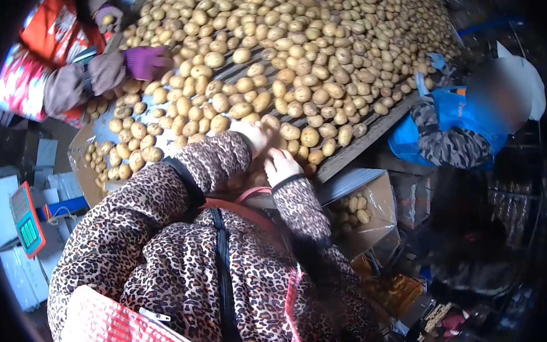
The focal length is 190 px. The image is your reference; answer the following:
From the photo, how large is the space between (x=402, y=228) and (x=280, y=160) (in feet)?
3.371

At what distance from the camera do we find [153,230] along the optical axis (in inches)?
8.30

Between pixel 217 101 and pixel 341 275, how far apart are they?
1.602ft

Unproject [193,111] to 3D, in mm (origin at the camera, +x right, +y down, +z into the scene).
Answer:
(-206, -151, 442)

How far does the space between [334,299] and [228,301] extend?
0.571 ft

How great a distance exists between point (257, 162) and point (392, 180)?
833 millimetres

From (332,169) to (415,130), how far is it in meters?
0.432

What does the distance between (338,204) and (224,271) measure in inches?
22.53

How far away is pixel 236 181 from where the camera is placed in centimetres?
47.7

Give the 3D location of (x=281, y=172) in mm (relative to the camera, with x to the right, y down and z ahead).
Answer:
(18, 3, 406)

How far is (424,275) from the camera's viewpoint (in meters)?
0.744

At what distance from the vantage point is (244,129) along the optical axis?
0.397 meters

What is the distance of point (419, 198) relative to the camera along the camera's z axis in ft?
2.913

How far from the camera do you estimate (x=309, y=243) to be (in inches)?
13.85

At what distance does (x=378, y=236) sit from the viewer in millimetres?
605

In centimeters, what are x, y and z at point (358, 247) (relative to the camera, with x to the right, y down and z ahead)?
(29.9, 27.2, 59.0)

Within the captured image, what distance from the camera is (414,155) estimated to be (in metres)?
0.669

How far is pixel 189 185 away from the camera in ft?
0.936
